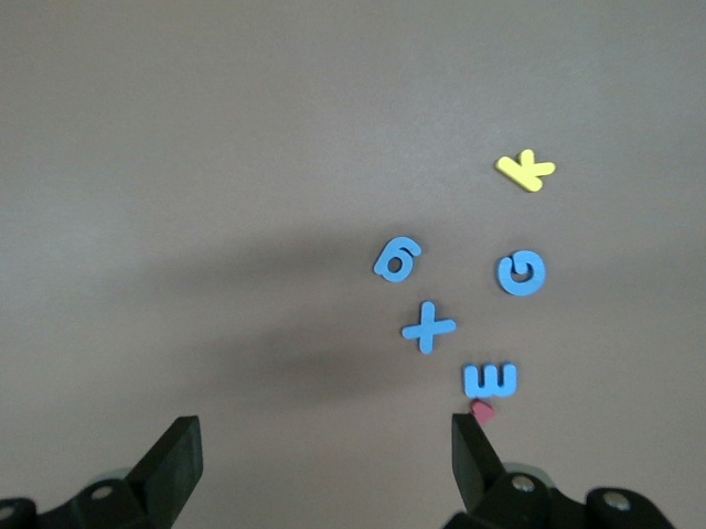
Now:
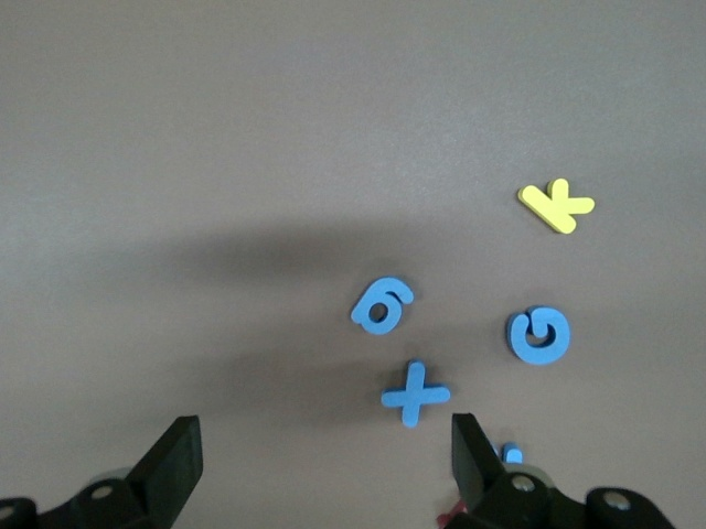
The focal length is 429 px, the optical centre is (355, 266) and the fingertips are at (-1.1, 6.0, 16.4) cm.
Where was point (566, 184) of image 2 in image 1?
[532, 153]
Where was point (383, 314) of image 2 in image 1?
[399, 266]
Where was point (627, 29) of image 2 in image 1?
[569, 30]
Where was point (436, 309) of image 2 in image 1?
[439, 259]
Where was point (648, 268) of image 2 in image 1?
[601, 213]
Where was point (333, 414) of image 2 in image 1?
[363, 351]
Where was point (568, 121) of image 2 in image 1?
[530, 104]
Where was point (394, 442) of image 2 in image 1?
[414, 368]
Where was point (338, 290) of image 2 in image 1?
[361, 251]
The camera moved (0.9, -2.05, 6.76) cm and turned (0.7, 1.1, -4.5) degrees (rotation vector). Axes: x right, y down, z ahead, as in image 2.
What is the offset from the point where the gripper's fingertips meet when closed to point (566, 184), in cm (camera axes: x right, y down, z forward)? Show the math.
In image 1: (532, 153)
Lens distortion: small
Without the rotation = (532, 153) rotated by (-0.7, -1.1, 4.5) degrees = (530, 173)
Disparity in x = 530 - 566 = -36 px
Pixels from centre = 530 - 355 = 175 px
Depth = (focal length · move right - pixels from centre · move ahead) / disparity = (429 · 0.9 - 175 · 6.76) / (-36) = (386.1 - 1183) / (-36) = -796.9 / (-36) = 22.1 cm
Right of the camera ≈ 11.0 cm
Down from the camera ≈ -4.3 cm
Offset = (right, down, depth) - fingertips = (11.0, -4.3, 22.1) - (-1.1, 6.0, 16.4) = (12.1, -10.3, 5.7) cm
If I closed now, would that point be between the fingertips? no
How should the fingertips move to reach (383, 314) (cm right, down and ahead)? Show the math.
In image 1: (399, 266)
Lens distortion: small
Without the rotation = (399, 266) rotated by (-0.7, -1.1, 4.5) degrees = (390, 274)
Disparity in y = 274 - 314 = -40 px
Pixels from centre = 274 - 266 = 8 px
Depth = (focal length · move down - pixels from centre · move ahead) / disparity = (429 · (-2.05) - 8 · 6.76) / (-40) = (-879.45 - 54.08) / (-40) = -933.53 / (-40) = 23.3 cm
Right of the camera = (x - centre x) · depth / focal length = (383 - 355) · 23.3 / 429 = 1.5 cm
Down from the camera = (y - centre y) · depth / focal length = (314 - 266) · 23.3 / 429 = 2.6 cm
Offset = (right, down, depth) - fingertips = (1.5, 2.6, 23.3) - (-1.1, 6.0, 16.4) = (2.6, -3.4, 6.9) cm
If I closed now, would that point be between the fingertips? no
